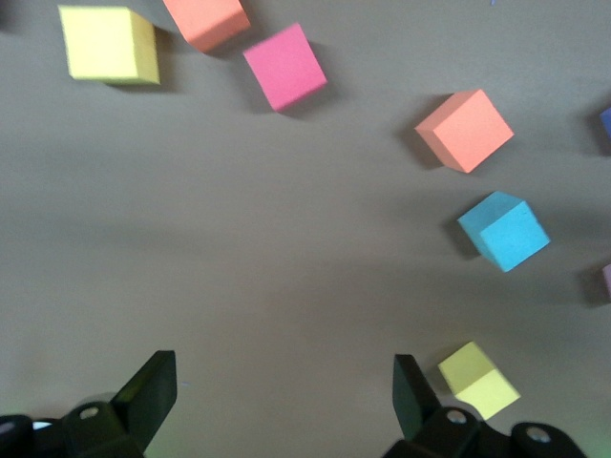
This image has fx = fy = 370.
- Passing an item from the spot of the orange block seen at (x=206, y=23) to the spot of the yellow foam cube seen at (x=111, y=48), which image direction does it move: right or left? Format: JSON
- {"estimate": "left"}
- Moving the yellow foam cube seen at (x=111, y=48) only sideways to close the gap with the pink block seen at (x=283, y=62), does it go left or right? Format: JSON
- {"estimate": "right"}
